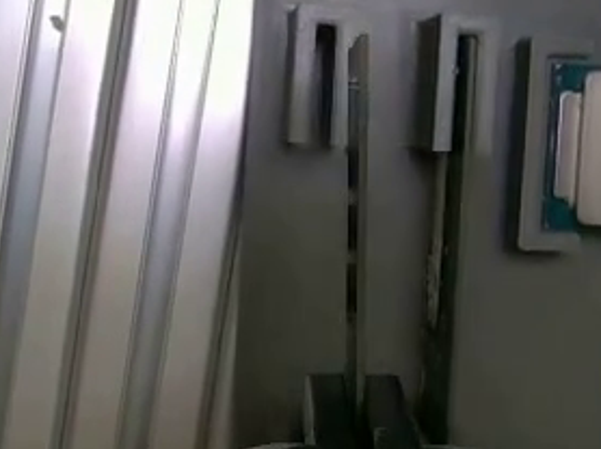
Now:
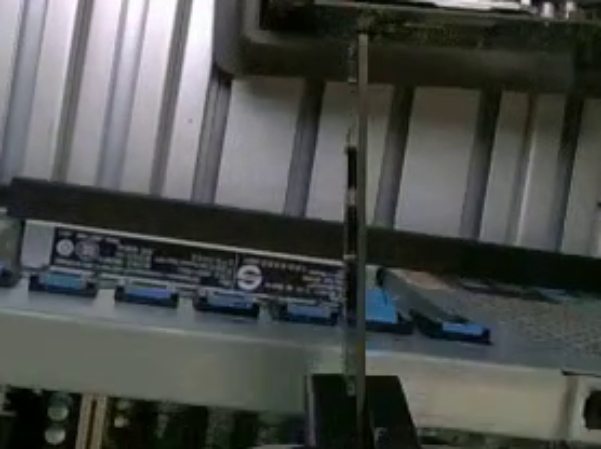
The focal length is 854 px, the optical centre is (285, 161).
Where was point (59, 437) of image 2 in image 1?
out of view
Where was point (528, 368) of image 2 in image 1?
out of view
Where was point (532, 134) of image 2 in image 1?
out of view
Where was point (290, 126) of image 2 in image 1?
out of view
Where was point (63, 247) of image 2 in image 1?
out of view
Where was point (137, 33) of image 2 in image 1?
out of view
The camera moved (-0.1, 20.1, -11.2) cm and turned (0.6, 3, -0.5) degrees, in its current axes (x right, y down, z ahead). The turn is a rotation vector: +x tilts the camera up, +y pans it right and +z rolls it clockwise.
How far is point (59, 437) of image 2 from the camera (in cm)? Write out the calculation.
In image 1: out of view, so can't triangulate
Estimated depth ~ 32.7 cm
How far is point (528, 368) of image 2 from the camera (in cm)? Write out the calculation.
In image 1: out of view, so can't triangulate
Estimated depth ~ 20.3 cm
